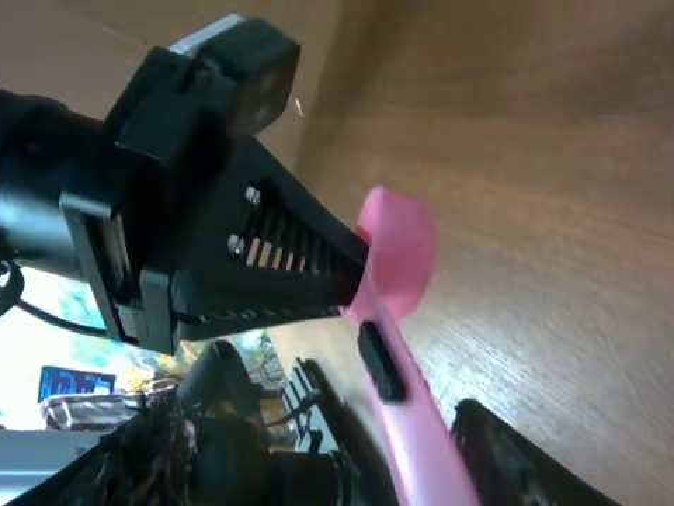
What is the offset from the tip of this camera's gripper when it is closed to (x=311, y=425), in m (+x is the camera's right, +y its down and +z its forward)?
(-0.024, 0.144, 0.379)

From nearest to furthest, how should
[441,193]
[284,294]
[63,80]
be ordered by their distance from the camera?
[284,294] < [441,193] < [63,80]

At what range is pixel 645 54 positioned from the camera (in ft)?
0.853

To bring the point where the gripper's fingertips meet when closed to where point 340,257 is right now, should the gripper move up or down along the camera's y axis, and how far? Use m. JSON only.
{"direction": "up", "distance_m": 0.033}

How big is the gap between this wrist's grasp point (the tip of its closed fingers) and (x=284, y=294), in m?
0.060

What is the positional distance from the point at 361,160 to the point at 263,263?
1.465 ft

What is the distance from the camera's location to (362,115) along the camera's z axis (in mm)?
613

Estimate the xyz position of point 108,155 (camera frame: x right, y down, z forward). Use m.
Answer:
(-0.058, -0.025, 0.114)

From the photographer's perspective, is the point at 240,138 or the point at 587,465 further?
the point at 587,465

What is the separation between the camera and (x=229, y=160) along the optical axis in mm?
155

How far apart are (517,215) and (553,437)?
0.144 meters

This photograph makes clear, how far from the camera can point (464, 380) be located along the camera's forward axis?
0.330 m

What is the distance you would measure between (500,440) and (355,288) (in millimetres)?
94

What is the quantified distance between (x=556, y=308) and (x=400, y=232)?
0.170 meters

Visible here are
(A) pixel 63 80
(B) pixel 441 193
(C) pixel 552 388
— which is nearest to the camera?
(C) pixel 552 388

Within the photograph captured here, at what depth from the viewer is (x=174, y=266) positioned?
13.2 centimetres

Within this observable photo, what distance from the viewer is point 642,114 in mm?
253

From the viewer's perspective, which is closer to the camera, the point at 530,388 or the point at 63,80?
the point at 530,388

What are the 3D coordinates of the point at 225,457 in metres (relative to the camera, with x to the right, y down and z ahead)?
(-0.082, 0.150, 0.330)

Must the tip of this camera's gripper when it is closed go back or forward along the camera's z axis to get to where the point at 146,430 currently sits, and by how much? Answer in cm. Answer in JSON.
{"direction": "back", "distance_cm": 1.9}

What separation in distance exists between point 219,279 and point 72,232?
0.137ft

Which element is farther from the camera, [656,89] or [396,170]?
[396,170]

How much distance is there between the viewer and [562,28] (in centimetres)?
32.3

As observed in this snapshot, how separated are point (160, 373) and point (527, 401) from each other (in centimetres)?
251.3

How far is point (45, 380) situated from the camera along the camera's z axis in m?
2.273

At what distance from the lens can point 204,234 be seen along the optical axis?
139 mm

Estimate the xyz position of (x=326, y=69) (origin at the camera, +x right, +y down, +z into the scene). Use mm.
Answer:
(-19, -331, 822)
